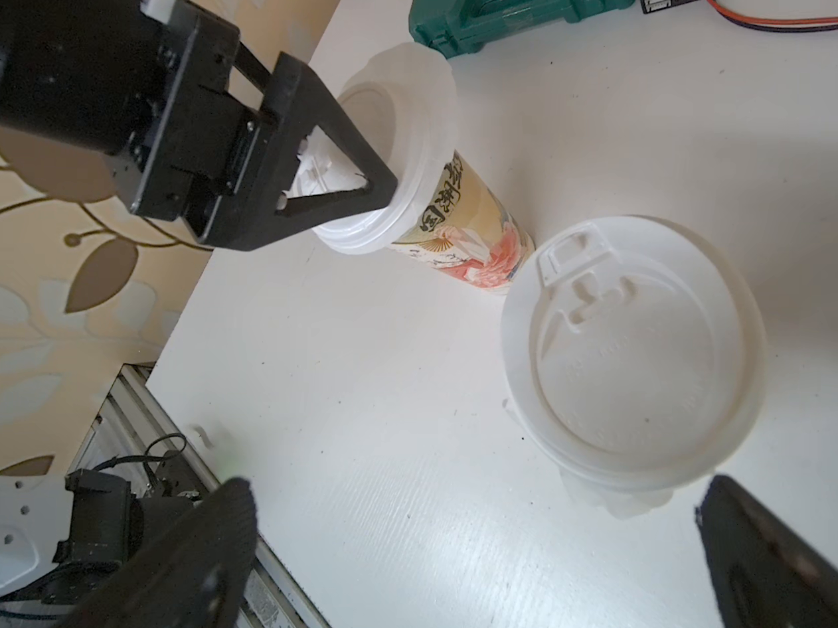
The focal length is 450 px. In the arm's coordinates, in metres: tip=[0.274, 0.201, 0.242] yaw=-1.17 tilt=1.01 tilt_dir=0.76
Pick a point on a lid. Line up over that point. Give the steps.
Lid: pixel (634, 334)
Spot straight below the gripper: (658, 491)
Error right in the image ≈ 0.028 m (as if seen from straight overhead; perspective puts the point's pixel left of the landing spot)
Error up in the image ≈ 0.047 m
Image right, in the arm's axes = (cos(yaw), sin(yaw)) = (cos(-1.17), sin(-1.17)) = (0.390, -0.921)
Image up, in the arm's axes = (-sin(yaw), cos(yaw)) = (0.921, 0.390)
Move = error right × image right + error up × image up = 0.028 × (0.390, -0.921) + 0.047 × (0.921, 0.390) = (0.054, -0.007) m
New position = tip + move = (0.274, 0.201) + (0.054, -0.007) = (0.328, 0.194) m
Distance to move = √(0.054² + (-0.007)²) = 0.054 m
Lined up before moving (within 0.02 m)? 0.054 ≥ 0.02, so no
